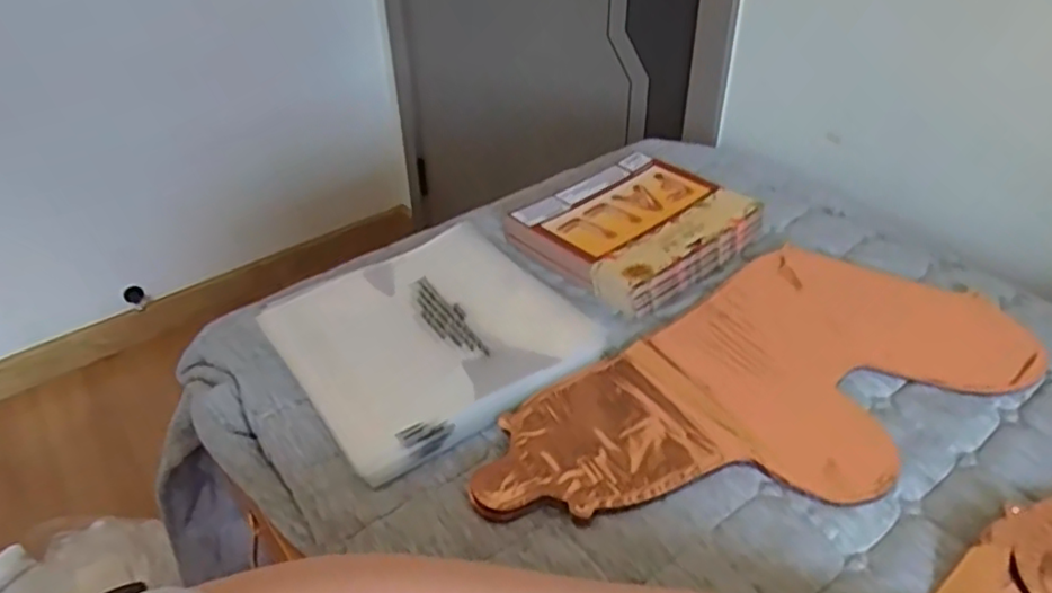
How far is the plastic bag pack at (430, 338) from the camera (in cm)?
57.8
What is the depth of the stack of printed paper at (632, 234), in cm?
69.6
